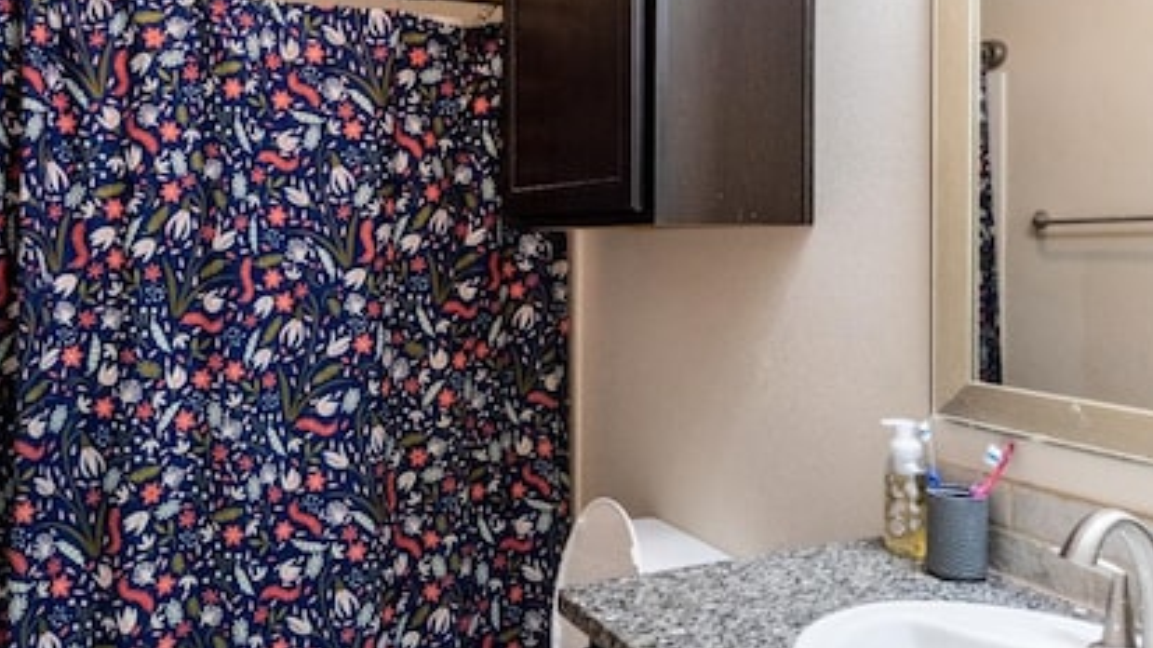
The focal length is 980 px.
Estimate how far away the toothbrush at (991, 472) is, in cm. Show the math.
Edge pixels: (1006, 442), (981, 499)
True size across the view: about 7.7 cm
Size in the image = sqrt((1006 - 981)^2 + (499 - 442)^2) = 62 px
Distance = focal length * true size / size in the image = 980 * 7.7 / 62 = 121.7 cm
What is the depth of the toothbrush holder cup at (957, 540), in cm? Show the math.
Edge pixels: (958, 486), (958, 582)
True size across the view: about 11.7 cm
Size in the image = 582 - 486 = 96 px
Distance = focal length * true size / size in the image = 980 * 11.7 / 96 = 119.4 cm
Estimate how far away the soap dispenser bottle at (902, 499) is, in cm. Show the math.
Edge pixels: (906, 418), (907, 559)
True size across the view: about 18.6 cm
Size in the image = sqrt((907 - 906)^2 + (559 - 418)^2) = 141 px
Distance = focal length * true size / size in the image = 980 * 18.6 / 141 = 129.3 cm
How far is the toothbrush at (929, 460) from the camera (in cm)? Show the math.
Edge pixels: (922, 420), (936, 488)
True size across the view: about 9.2 cm
Size in the image = sqrt((936 - 922)^2 + (488 - 420)^2) = 69 px
Distance = focal length * true size / size in the image = 980 * 9.2 / 69 = 130.7 cm
